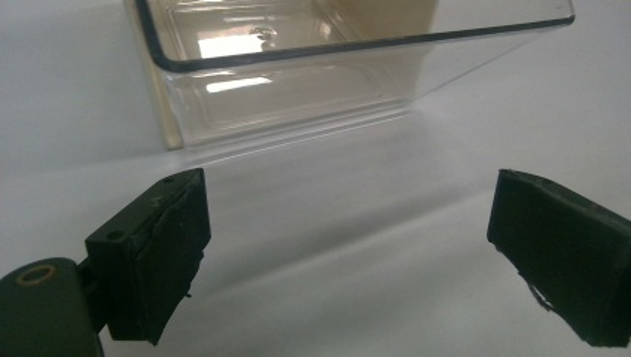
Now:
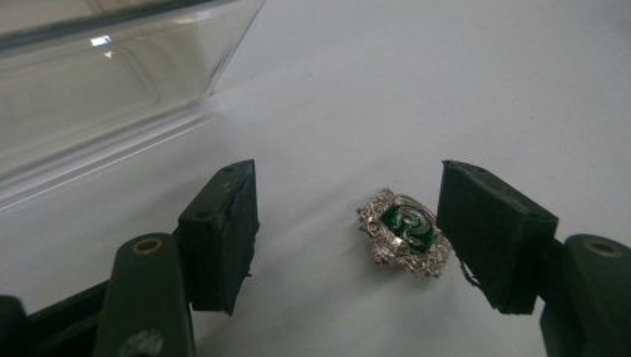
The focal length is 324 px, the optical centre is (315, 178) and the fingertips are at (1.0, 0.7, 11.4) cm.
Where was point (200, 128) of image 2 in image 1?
[405, 118]
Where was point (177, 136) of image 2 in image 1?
[389, 120]
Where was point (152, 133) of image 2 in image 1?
[371, 115]
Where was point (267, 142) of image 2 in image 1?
[454, 136]
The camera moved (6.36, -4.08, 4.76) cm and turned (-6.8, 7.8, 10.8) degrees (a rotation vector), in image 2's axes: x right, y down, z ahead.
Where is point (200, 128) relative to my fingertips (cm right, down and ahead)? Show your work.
Same point in image 1: (405, 118)
Lens distortion: small
Without the rotation = (405, 118) rotated by (6.8, -7.8, -10.8) degrees = (345, 67)
Shift in x = 345 - 200 = 145 px
Pixels from centre = 345 - 315 = 30 px
Depth = (focal length * move right - pixels from centre * move ahead) / shift = (324 * 6.36 - 30 * 4.76) / 145 = (2060.64 - 142.8) / 145 = 1917.84 / 145 = 13.2 cm
Right of the camera = (x - centre x) * depth / focal length = (200 - 315) * 13.2 / 324 = -4.7 cm
Down from the camera = (y - centre y) * depth / focal length = (128 - 178) * 13.2 / 324 = -2.0 cm
From the fingertips = (right, down, depth) - fingertips = (-4.7, -2.0, 13.2) - (1.0, 0.7, 11.4) = (-5.7, -2.7, 1.8) cm
Would the fingertips close on that exact spot? no
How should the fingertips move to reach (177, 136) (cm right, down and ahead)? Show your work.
Same point in image 1: (389, 120)
Lens distortion: small
Without the rotation = (389, 120) rotated by (6.8, -7.8, -10.8) degrees = (330, 72)
Shift in x = 330 - 177 = 153 px
Pixels from centre = 330 - 315 = 15 px
Depth = (focal length * move right - pixels from centre * move ahead) / shift = (324 * 6.36 - 15 * 4.76) / 153 = (2060.64 - 71.4) / 153 = 1989.24 / 153 = 13.0 cm
Right of the camera = (x - centre x) * depth / focal length = (177 - 315) * 13.0 / 324 = -5.5 cm
Down from the camera = (y - centre y) * depth / focal length = (136 - 178) * 13.0 / 324 = -1.7 cm
From the fingertips = (right, down, depth) - fingertips = (-5.5, -1.7, 13.0) - (1.0, 0.7, 11.4) = (-6.5, -2.4, 1.6) cm
Would the fingertips close on that exact spot? no
